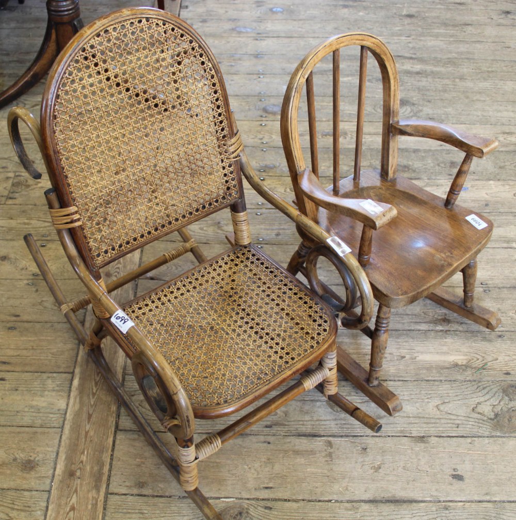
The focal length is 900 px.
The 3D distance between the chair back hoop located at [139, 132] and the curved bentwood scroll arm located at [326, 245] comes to 1.0 feet.
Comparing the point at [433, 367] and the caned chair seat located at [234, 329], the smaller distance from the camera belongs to the caned chair seat located at [234, 329].
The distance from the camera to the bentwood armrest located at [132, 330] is 3.9 feet.
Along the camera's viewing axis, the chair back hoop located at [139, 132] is 4.3 feet out.
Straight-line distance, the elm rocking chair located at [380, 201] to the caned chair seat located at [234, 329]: 1.1 feet.
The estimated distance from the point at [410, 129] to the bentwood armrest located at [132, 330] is 1.9 feet.
